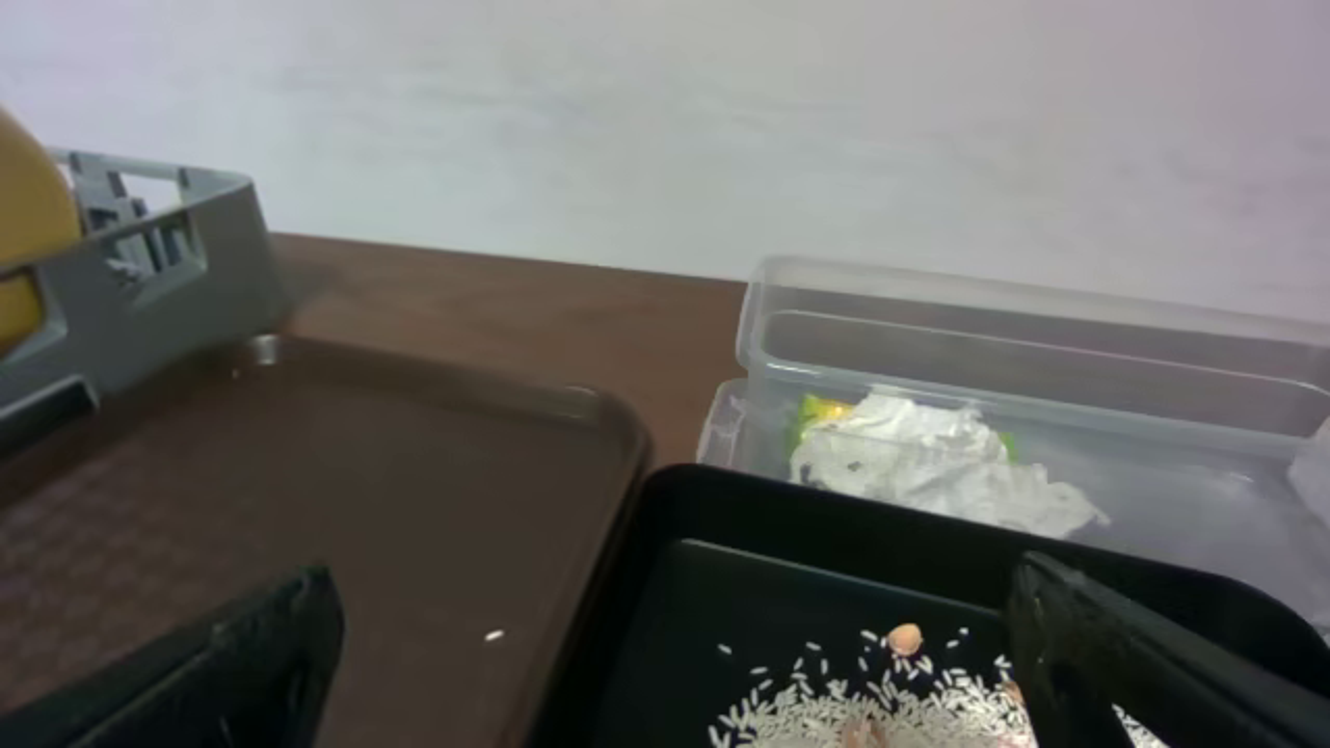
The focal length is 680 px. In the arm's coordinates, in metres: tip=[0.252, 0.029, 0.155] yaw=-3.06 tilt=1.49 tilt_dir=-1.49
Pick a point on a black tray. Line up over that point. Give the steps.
Black tray: pixel (707, 543)
Where the gripper would land: below the image
Error right in the image: about 0.028 m
Error up in the image: about 0.182 m
Image right, in the arm's axes = (cos(yaw), sin(yaw)) = (cos(-3.06), sin(-3.06)) = (-0.997, -0.082)
Image up, in the arm's axes = (-sin(yaw), cos(yaw)) = (0.082, -0.997)
Move = error right * image right + error up * image up = 0.028 * (-0.997, -0.082) + 0.182 * (0.082, -0.997) = (-0.013, -0.184) m
Target = tip + move = (0.252, 0.029) + (-0.013, -0.184) = (0.239, -0.155) m
Distance to move = sqrt((-0.013)^2 + (-0.184)^2) = 0.184 m
Lined up before moving (within 0.02 m)? 0.184 >= 0.02, so no
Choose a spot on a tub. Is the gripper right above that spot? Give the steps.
Tub: pixel (998, 341)
Where the gripper would land: below the image
Error right in the image: about 0.194 m
Error up in the image: about 0.279 m
Image right, in the arm's axes = (cos(yaw), sin(yaw)) = (cos(-3.06), sin(-3.06)) = (-0.997, -0.082)
Image up, in the arm's axes = (-sin(yaw), cos(yaw)) = (0.082, -0.997)
Move = error right * image right + error up * image up = 0.194 * (-0.997, -0.082) + 0.279 * (0.082, -0.997) = (-0.171, -0.294) m
Target = tip + move = (0.252, 0.029) + (-0.171, -0.294) = (0.081, -0.265) m
Distance to move = sqrt((-0.171)^2 + (-0.294)^2) = 0.340 m
Lined up (within 0.02 m)? 0.340 >= 0.02, so no
